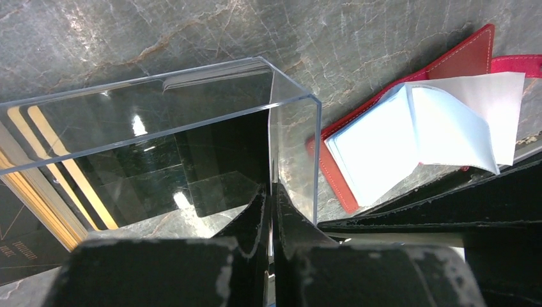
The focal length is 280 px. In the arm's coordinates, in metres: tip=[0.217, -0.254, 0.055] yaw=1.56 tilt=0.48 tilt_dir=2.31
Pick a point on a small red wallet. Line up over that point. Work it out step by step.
Small red wallet: pixel (465, 61)
Going straight down, the gripper lands at: (253, 157)
Gap right in the picture ≈ 0.167 m
Gap up in the picture ≈ 0.047 m
Picture right, in the arm's axes = (cos(yaw), sin(yaw)) = (cos(1.56), sin(1.56)) = (0.011, 1.000)
Picture up, in the arm's axes = (-sin(yaw), cos(yaw)) = (-1.000, 0.011)
Move = gap right × picture right + gap up × picture up = 0.167 × (0.011, 1.000) + 0.047 × (-1.000, 0.011) = (-0.045, 0.168) m
Goal = tip + move = (0.217, -0.254) + (-0.045, 0.168) = (0.172, -0.086) m
Distance to move = √((-0.045)² + 0.168²) = 0.174 m
Lined up before the move (within 0.02 m)? 0.174 ≥ 0.02, so no
